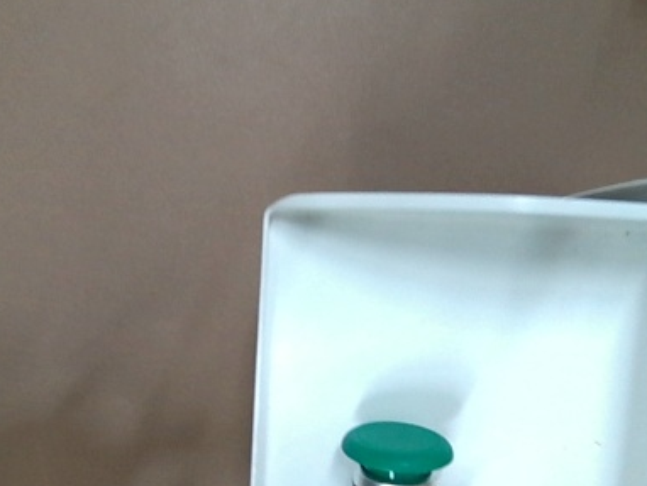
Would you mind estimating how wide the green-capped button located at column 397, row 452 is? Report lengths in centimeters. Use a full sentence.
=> Edge to edge, the green-capped button located at column 397, row 452 spans 3.7 cm.
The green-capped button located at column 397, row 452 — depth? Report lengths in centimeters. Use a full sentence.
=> From the lens, the green-capped button located at column 397, row 452 is about 22.0 cm away.
